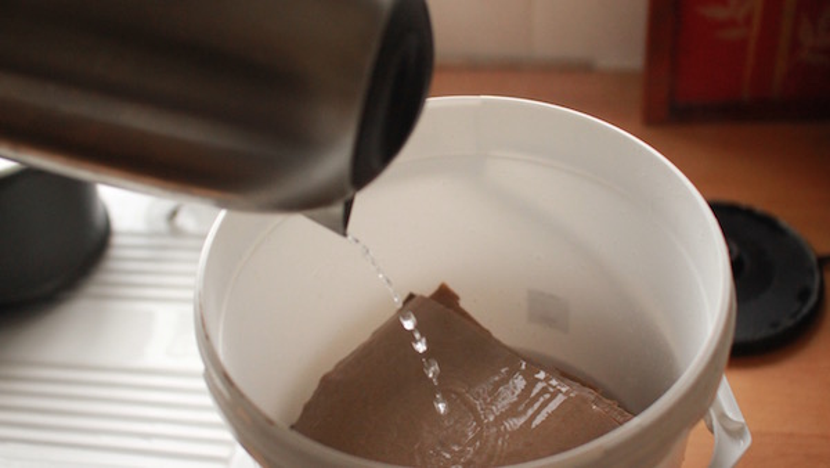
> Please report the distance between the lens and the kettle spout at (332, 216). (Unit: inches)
33.0 inches
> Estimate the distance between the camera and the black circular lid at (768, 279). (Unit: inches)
45.7 inches
